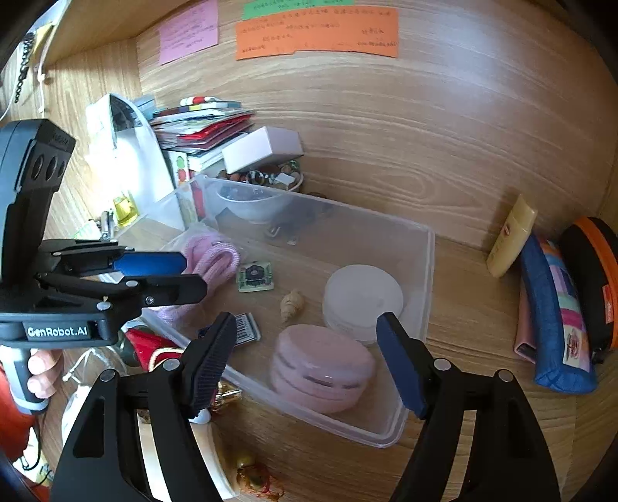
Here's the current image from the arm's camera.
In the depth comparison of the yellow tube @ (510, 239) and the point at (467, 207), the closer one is the yellow tube @ (510, 239).
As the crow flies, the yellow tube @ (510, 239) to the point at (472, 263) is 63 mm.
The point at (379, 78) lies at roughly 197 mm from the camera.
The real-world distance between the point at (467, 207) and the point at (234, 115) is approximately 308 mm.
